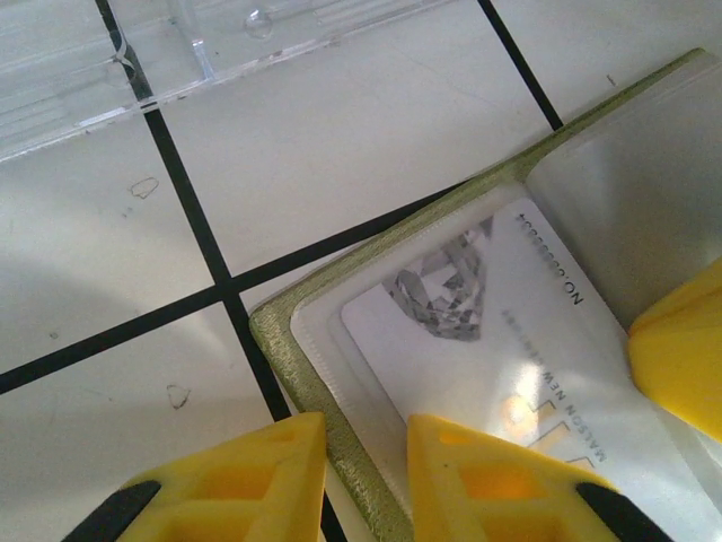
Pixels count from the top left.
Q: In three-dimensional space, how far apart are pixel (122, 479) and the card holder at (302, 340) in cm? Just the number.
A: 4.6
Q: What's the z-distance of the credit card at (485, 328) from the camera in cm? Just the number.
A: 10.0
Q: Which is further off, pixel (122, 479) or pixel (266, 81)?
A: pixel (266, 81)
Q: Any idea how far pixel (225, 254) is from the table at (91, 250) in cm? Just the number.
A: 2.9
